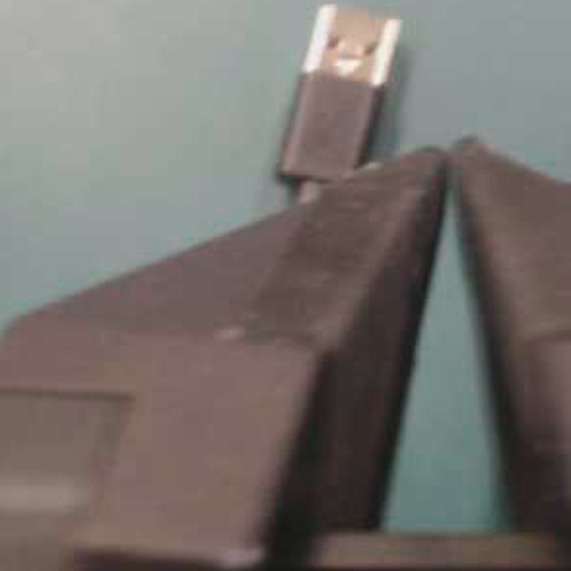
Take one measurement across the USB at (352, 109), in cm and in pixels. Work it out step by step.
Actual size ≈ 1.4 cm
Endpoints: (295, 95), (384, 118)
Size in the image = sqrt((384 - 295)^2 + (118 - 95)^2) = 92 px
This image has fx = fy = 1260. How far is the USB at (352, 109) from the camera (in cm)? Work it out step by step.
Distance = focal length * actual size / size in the image = 1260 * 1.4 / 92 = 19.2 cm
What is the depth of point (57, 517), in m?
0.068
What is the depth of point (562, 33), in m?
0.208
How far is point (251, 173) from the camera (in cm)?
19.6
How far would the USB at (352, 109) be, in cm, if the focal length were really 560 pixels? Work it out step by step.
Distance = focal length * actual size / size in the image = 560 * 1.4 / 92 = 8.5 cm
